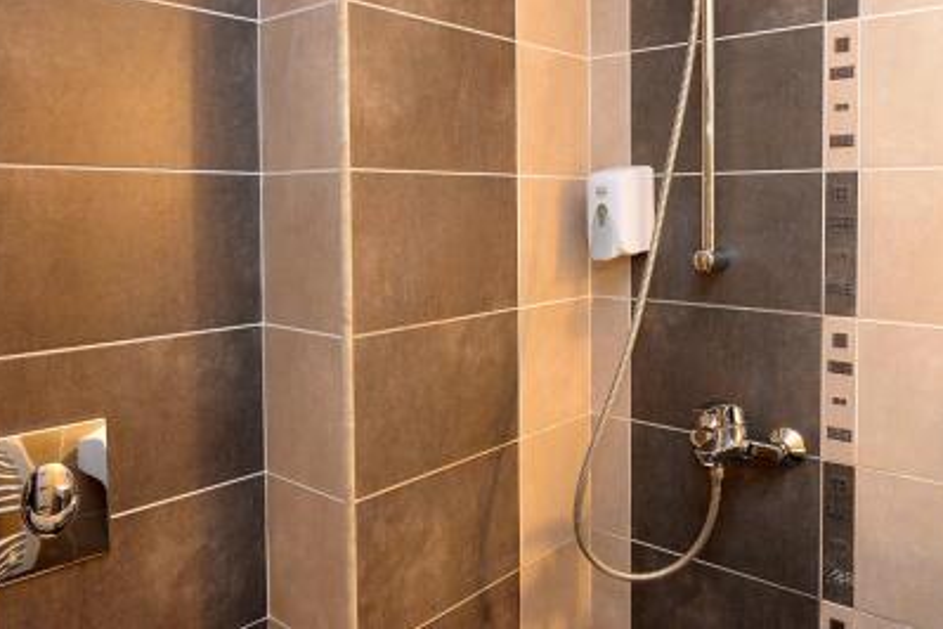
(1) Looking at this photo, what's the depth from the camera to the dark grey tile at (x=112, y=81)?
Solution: About 1.25 metres
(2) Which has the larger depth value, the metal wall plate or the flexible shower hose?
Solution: The flexible shower hose
